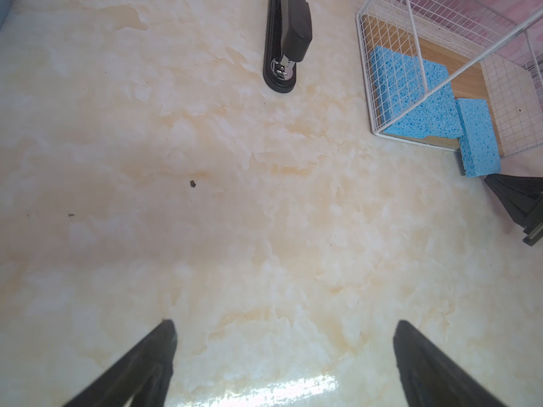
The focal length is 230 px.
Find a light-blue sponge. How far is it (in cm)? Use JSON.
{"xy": [480, 153], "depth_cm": 36.8}
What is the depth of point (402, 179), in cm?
32.6
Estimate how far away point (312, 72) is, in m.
0.307
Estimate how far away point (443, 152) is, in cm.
37.6
